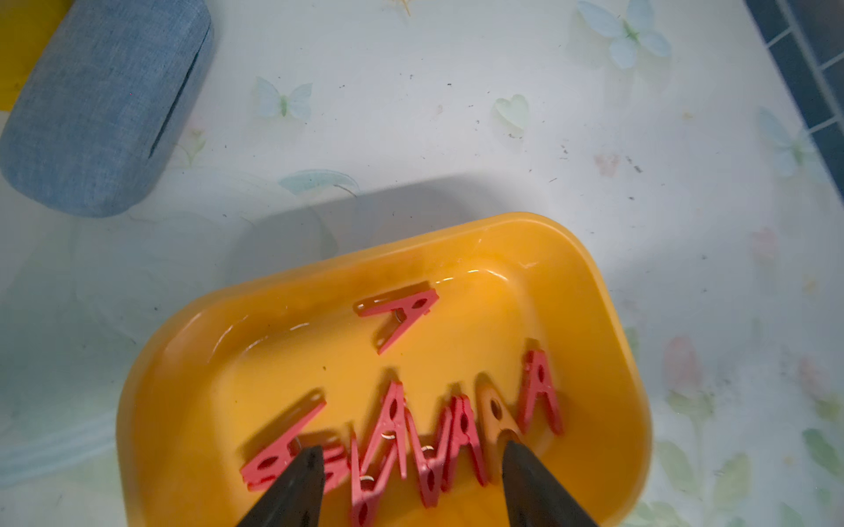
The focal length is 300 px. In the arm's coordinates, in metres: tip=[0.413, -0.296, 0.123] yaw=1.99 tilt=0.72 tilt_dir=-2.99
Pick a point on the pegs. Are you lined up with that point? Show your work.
Pegs: pixel (394, 409)
Where the gripper would land if it went straight down: (377, 397)
Error right in the image ≈ 0.011 m
Error up in the image ≈ -0.007 m
Image right, in the arm's axes = (cos(yaw), sin(yaw)) = (cos(1.99), sin(1.99)) = (-0.407, 0.913)
Image up, in the arm's axes = (-sin(yaw), cos(yaw)) = (-0.913, -0.407)
Move = error right · image right + error up · image up = 0.011 · (-0.407, 0.913) + (-0.007) · (-0.913, -0.407) = (0.002, 0.013) m
New position = tip + move = (0.413, -0.296) + (0.002, 0.013) = (0.415, -0.283) m
Distance to move = √(0.002² + 0.013²) = 0.013 m
Lined up (within 0.02 m)? 0.013 < 0.02, so yes
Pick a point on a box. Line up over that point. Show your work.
Box: pixel (594, 282)
Where the gripper would land if it went straight down: (377, 397)
Error right in the image ≈ 0.114 m
Error up in the image ≈ 0.064 m
Image right, in the arm's axes = (cos(yaw), sin(yaw)) = (cos(1.99), sin(1.99)) = (-0.407, 0.913)
Image up, in the arm's axes = (-sin(yaw), cos(yaw)) = (-0.913, -0.407)
Move = error right · image right + error up · image up = 0.114 · (-0.407, 0.913) + 0.064 · (-0.913, -0.407) = (-0.105, 0.078) m
New position = tip + move = (0.413, -0.296) + (-0.105, 0.078) = (0.308, -0.218) m
Distance to move = √((-0.105)² + 0.078²) = 0.131 m
Lined up before moving (within 0.02 m)? 0.131 ≥ 0.02, so no
